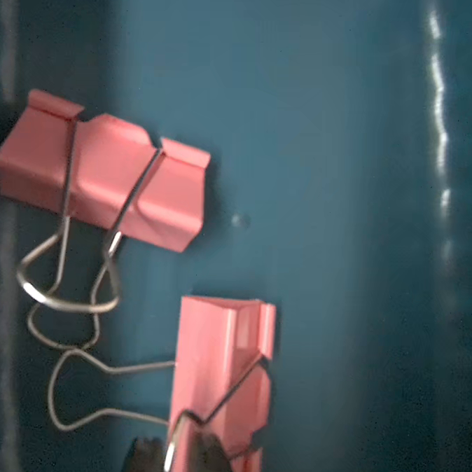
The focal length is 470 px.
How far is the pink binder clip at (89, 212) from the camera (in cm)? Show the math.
Actual span ≈ 5.1 cm
Edge pixels: (53, 308), (125, 121)
Span in the image = √((125 − 53)² + (308 − 121)²) = 200 px
Depth = focal length × actual span / span in the image = 470 × 5.1 / 200 = 12.0 cm
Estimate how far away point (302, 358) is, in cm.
14.1
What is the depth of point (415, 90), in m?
0.151
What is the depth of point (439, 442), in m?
0.148
